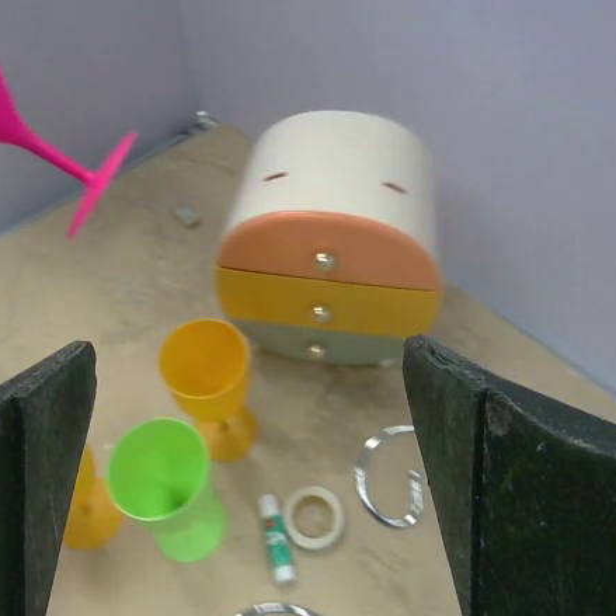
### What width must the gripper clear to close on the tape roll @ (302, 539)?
Approximately 6 cm

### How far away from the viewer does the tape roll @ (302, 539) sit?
Approximately 54 cm

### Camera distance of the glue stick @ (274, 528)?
Approximately 55 cm

